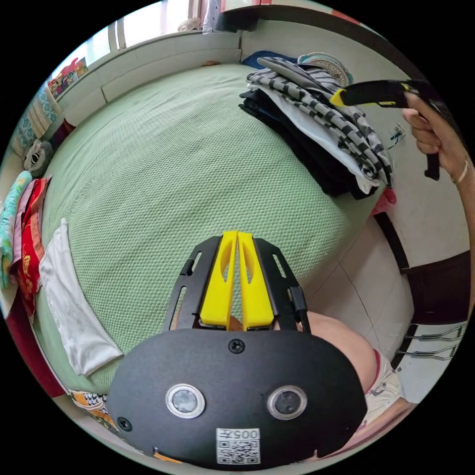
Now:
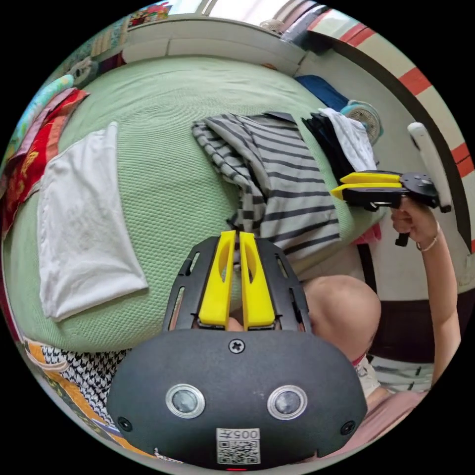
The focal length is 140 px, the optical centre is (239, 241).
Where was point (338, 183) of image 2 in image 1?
[308, 169]
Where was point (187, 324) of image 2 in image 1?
on the gripper
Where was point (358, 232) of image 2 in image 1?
[361, 222]
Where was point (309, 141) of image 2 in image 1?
[253, 130]
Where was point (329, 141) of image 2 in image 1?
[275, 118]
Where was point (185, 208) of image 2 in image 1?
[121, 291]
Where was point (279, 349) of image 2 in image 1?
on the gripper
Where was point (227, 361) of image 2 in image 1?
on the gripper
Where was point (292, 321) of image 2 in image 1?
on the gripper
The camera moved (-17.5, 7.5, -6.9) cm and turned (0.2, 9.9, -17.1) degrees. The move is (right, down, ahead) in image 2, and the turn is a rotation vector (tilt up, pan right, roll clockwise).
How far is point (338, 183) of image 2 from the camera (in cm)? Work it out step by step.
Same point in image 1: (308, 169)
Lens distortion: too large to triangulate
Estimated depth ≈ 36.9 cm
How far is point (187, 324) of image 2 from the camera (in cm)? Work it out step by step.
Same point in image 1: it moves with the camera, so can't triangulate
Estimated depth ≈ 5.9 cm
